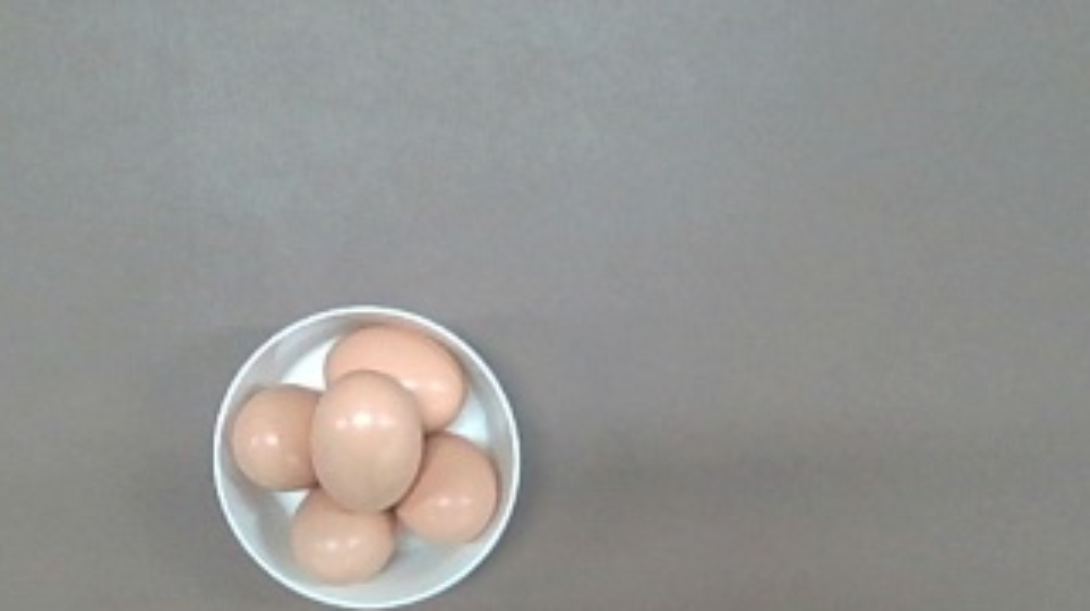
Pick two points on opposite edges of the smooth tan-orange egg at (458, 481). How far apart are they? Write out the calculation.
Physical span ~ 4.0 cm
Edges: (432, 538), (475, 446)
Span in pixels = sqrt((475 - 432)**2 + (538 - 446)**2) = 102 px
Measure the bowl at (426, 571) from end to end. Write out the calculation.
Physical span ~ 12.1 cm
Edges: (366, 307), (366, 609)
Span in pixels = 609 - 307 = 302 px
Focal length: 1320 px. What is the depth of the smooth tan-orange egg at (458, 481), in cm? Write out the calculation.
Depth = focal length * physical span / span in pixels = 1320 * 4.0 / 102 = 51.8 cm
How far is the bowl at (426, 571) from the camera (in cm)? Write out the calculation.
Depth = focal length * physical span / span in pixels = 1320 * 12.1 / 302 = 52.9 cm
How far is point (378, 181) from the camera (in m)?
0.538
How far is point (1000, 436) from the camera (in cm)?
55.2
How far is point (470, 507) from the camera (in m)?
0.512
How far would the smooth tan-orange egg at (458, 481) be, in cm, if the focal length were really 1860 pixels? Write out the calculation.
Depth = focal length * physical span / span in pixels = 1860 * 4.0 / 102 = 72.9 cm
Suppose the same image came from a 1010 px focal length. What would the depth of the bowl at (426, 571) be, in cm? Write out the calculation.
Depth = focal length * physical span / span in pixels = 1010 * 12.1 / 302 = 40.5 cm
